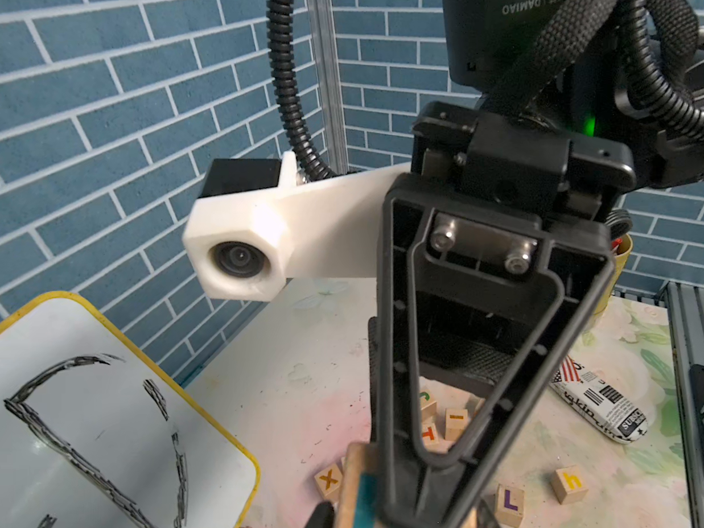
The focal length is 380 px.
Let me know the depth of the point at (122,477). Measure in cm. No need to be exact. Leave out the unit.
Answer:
34
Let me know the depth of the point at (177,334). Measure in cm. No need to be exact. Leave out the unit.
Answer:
63
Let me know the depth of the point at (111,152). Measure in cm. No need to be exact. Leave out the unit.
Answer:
50
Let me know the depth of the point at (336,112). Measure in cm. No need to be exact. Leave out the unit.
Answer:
86
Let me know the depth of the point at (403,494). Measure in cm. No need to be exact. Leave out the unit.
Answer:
8
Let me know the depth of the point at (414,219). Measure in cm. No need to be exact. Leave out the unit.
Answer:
11
